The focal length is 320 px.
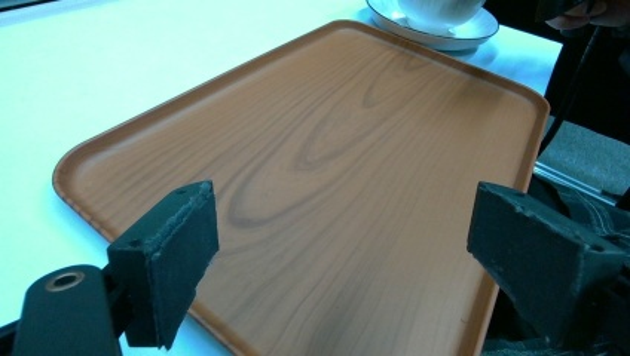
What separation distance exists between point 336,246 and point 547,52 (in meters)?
0.45

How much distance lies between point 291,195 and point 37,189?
0.16 metres

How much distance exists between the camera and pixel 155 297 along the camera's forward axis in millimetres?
67

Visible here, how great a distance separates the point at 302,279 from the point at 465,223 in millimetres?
124

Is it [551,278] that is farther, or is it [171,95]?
[171,95]

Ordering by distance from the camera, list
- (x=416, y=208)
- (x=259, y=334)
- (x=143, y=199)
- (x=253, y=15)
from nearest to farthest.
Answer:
(x=259, y=334), (x=143, y=199), (x=416, y=208), (x=253, y=15)

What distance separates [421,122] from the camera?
30.0cm

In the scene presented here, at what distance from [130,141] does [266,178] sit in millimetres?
107

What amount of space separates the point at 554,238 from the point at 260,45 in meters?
0.36

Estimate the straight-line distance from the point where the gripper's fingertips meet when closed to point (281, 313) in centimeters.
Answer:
9.1

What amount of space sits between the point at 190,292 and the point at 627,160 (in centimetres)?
176.1

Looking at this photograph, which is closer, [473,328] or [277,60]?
[473,328]

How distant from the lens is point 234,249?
7.57 inches

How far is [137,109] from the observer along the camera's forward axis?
0.27 m

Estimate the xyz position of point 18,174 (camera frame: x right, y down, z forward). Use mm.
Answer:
(-197, -3, 212)

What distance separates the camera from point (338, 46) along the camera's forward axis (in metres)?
0.38

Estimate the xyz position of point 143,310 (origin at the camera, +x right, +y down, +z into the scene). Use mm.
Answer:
(-36, 28, 67)

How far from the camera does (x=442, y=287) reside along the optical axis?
192mm

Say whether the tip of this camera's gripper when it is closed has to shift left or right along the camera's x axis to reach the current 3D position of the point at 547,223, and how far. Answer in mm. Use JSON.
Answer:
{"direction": "right", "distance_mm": 41}

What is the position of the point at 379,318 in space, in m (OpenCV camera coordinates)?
(0.035, 0.076, 0.175)

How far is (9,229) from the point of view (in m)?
0.19

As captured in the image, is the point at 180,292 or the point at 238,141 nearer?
the point at 180,292

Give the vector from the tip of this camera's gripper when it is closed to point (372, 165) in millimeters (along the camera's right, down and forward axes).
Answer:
(35, -18, 141)

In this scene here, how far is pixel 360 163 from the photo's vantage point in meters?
0.25

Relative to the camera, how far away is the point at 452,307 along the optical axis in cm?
18.3

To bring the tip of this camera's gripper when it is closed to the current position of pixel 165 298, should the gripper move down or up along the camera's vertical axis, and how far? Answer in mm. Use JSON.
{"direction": "down", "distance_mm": 19}

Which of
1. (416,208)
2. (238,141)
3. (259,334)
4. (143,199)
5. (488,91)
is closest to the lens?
(259,334)
